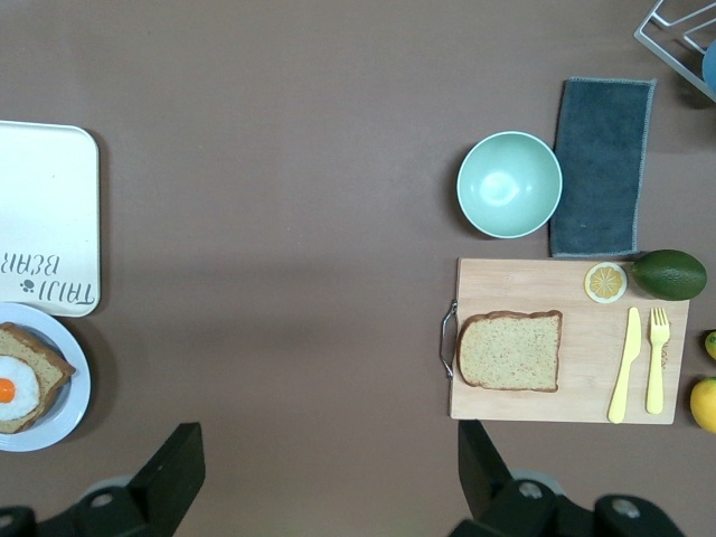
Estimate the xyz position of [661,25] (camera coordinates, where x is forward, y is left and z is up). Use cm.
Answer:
(56.7, -39.8, 32.4)

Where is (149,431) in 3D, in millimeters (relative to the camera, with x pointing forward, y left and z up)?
(652, 321, -245)

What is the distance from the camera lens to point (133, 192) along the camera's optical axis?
0.603 m

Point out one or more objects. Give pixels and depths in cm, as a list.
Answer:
- board (599, 364): 62.1 cm

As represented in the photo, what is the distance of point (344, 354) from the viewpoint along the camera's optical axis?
0.633m

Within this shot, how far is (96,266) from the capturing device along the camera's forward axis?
24.15 inches

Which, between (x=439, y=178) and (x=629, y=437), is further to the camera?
(x=629, y=437)

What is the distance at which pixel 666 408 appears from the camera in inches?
24.81

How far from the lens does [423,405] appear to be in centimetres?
64.2

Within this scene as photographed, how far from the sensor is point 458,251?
61.2cm

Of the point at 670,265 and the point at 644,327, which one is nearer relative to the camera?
the point at 670,265

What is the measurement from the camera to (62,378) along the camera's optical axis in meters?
0.594

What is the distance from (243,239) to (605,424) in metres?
0.599

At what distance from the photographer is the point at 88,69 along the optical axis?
0.581 m

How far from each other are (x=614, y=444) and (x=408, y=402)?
0.319 meters

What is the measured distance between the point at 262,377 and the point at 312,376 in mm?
75

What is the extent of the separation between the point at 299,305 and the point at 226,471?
0.286m
